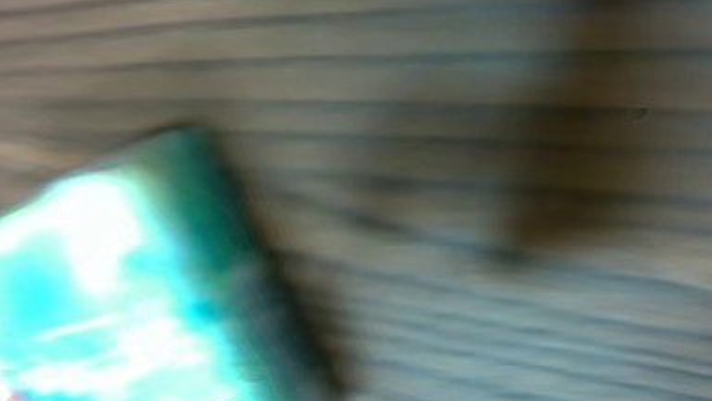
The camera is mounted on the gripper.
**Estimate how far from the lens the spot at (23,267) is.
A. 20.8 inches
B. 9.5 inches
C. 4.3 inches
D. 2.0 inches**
C

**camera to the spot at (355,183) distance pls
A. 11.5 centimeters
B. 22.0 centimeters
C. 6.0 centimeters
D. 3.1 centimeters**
A

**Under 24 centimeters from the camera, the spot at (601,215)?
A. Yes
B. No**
A

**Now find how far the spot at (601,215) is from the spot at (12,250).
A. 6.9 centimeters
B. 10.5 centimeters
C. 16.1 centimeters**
B

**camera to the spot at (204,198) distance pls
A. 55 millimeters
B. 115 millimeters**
B

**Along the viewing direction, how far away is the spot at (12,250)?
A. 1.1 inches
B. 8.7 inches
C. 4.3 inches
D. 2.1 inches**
C

